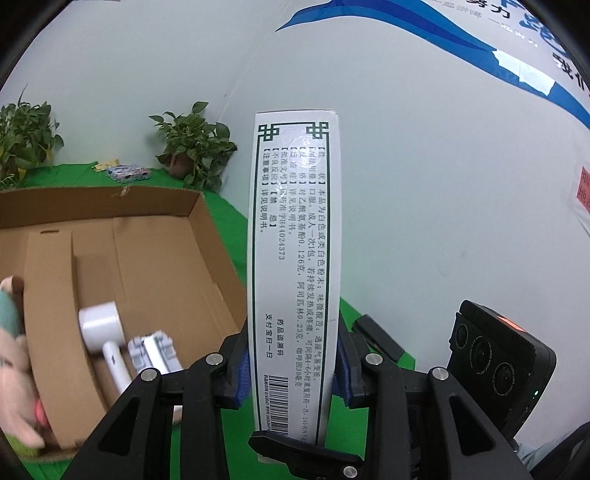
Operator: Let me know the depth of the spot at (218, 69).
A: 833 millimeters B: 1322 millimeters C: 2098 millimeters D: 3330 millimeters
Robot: A
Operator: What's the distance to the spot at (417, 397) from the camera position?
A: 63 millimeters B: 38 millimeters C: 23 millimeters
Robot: A
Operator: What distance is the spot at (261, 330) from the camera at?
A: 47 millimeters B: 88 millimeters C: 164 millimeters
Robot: B
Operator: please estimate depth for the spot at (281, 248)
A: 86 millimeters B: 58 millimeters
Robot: A
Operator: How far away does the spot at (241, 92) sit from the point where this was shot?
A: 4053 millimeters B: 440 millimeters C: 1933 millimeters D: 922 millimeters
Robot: D
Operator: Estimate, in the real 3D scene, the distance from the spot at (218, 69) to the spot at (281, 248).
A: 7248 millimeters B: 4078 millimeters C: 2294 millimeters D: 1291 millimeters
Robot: D
